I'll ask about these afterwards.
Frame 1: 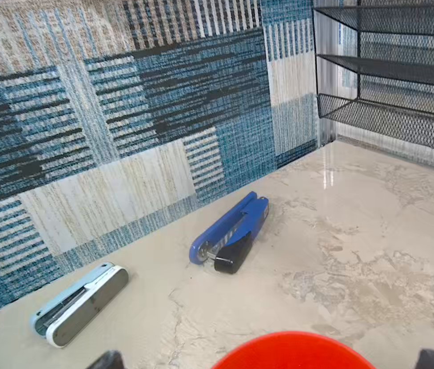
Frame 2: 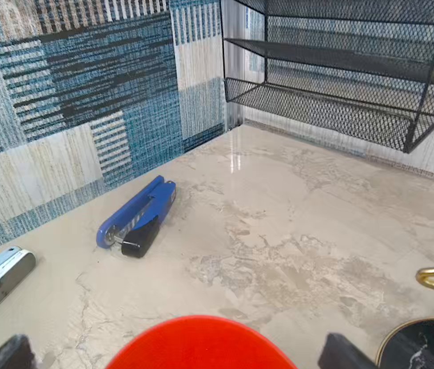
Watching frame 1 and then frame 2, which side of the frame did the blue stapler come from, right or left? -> right
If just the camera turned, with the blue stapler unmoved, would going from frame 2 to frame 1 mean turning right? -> no
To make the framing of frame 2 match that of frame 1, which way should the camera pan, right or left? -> left
